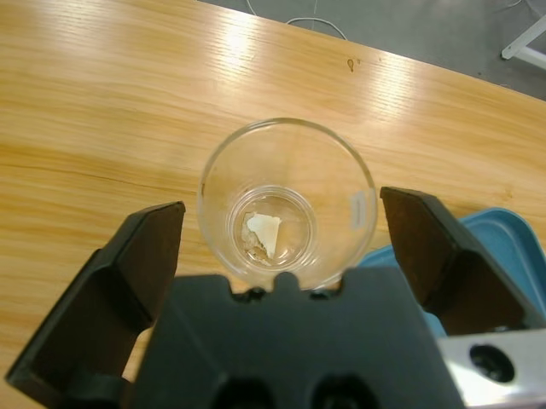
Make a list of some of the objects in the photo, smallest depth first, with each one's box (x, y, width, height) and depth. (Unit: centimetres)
blue plastic tray: [360, 208, 186, 129]; 20.1 cm
white metal leg: [502, 15, 44, 55]; 119.6 cm

